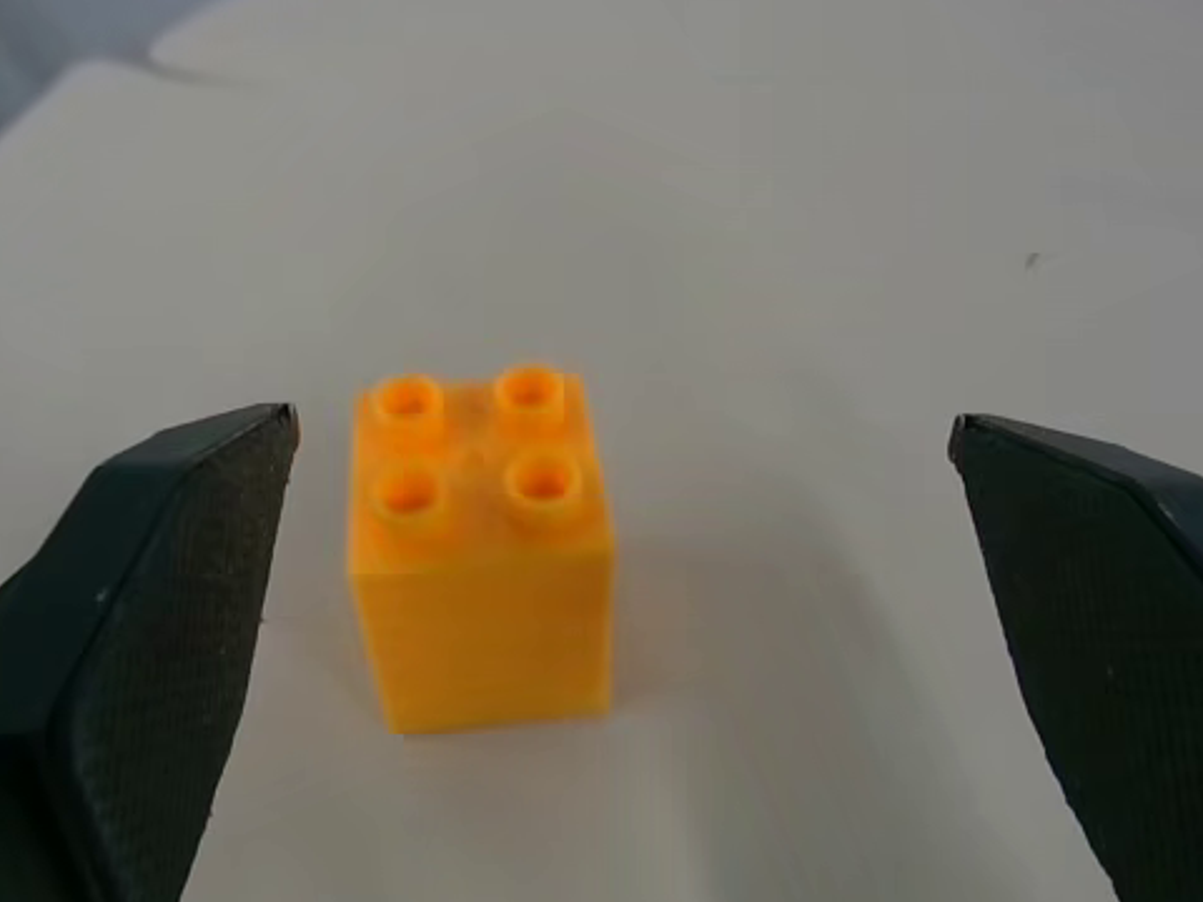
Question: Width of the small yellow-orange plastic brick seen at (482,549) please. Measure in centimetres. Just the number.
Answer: 3.0

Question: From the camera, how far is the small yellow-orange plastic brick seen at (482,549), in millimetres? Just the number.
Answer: 112

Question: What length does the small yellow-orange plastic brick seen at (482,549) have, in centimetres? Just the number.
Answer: 4.4

